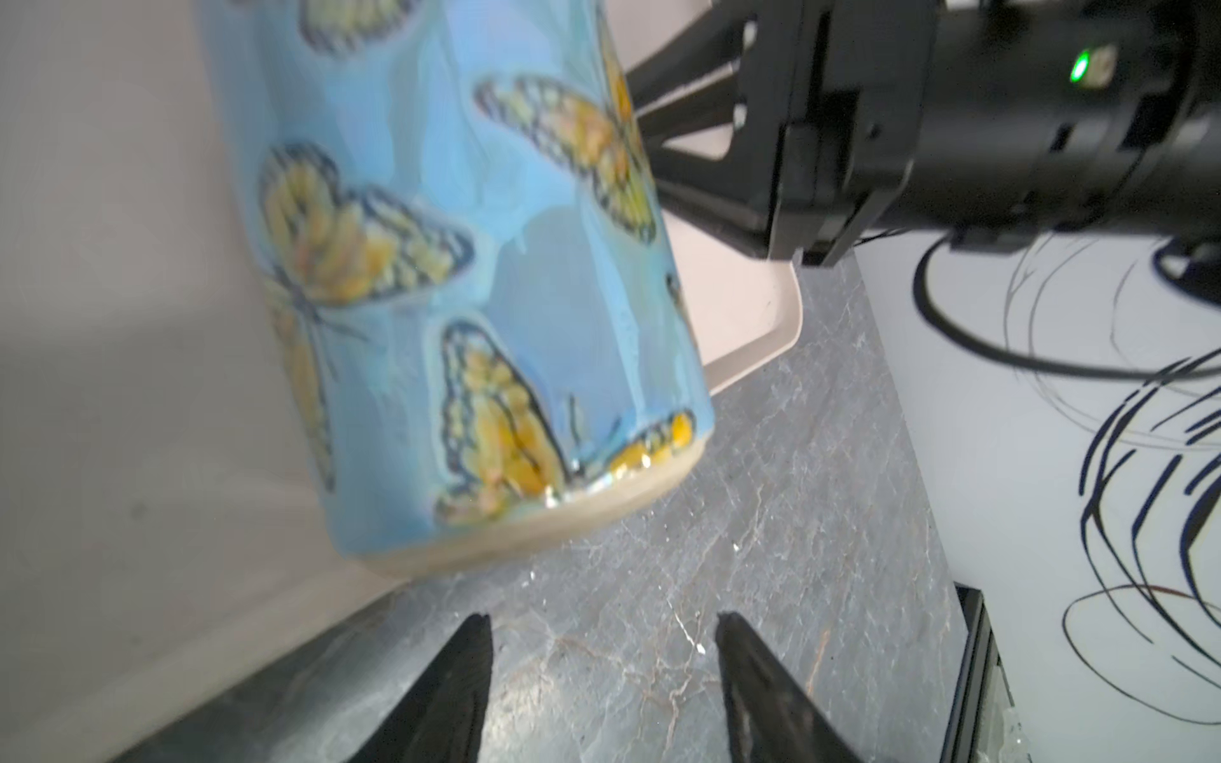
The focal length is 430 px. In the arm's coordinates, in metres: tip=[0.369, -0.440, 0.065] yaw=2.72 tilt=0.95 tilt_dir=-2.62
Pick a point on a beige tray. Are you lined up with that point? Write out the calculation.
Beige tray: pixel (172, 568)
Where the gripper would land if lowered straight down: (491, 598)
Offset right in the picture ≈ -0.075 m
Offset up in the picture ≈ 0.015 m
Picture right, in the arm's axes = (cos(yaw), sin(yaw)) = (cos(2.72), sin(2.72)) = (-0.912, 0.409)
Picture up, in the arm's axes = (-sin(yaw), cos(yaw)) = (-0.409, -0.912)
Move = offset right * picture right + offset up * picture up = -0.075 * (-0.912, 0.409) + 0.015 * (-0.409, -0.912) = (0.062, -0.044) m
New position = tip + move = (0.369, -0.440) + (0.062, -0.044) = (0.431, -0.484) m
Length of the move = sqrt(0.062^2 + (-0.044)^2) = 0.076 m
Lined up (within 0.02 m)? 0.076 >= 0.02, so no
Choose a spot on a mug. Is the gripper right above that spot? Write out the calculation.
Mug: pixel (442, 181)
Where the gripper would land if lowered straight down: (491, 598)
Offset right in the picture ≈ -0.049 m
Offset up in the picture ≈ 0.069 m
Picture right, in the arm's axes = (cos(yaw), sin(yaw)) = (cos(2.72), sin(2.72)) = (-0.912, 0.409)
Picture up, in the arm's axes = (-sin(yaw), cos(yaw)) = (-0.409, -0.912)
Move = offset right * picture right + offset up * picture up = -0.049 * (-0.912, 0.409) + 0.069 * (-0.409, -0.912) = (0.016, -0.083) m
New position = tip + move = (0.369, -0.440) + (0.016, -0.083) = (0.385, -0.523) m
Length of the move = sqrt(0.016^2 + (-0.083)^2) = 0.085 m
Lined up (within 0.02 m)? 0.085 >= 0.02, so no
